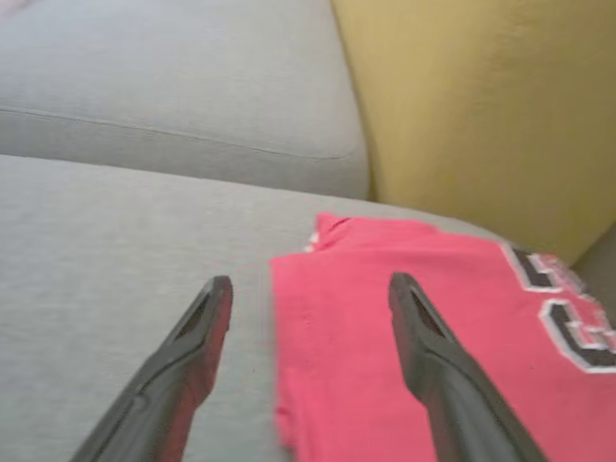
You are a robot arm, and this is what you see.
Which is closer to where the photo was taken from, point [140, 333] or point [86, 391]?

point [86, 391]

Is point [336, 152] further away from the camera than point [296, 14]? Return a boolean.

false

Tell me whether point [53, 316] is closer to the camera than point [250, 208]. Return a boolean.

true

Estimate the distance from the camera to point [177, 128]. Round it.

44 centimetres

In the actual world, point [140, 333] is how far from point [86, 391]? Round it.

3 centimetres

Tell me the distance between point [177, 128] and point [250, 208]. Round it.

21 centimetres

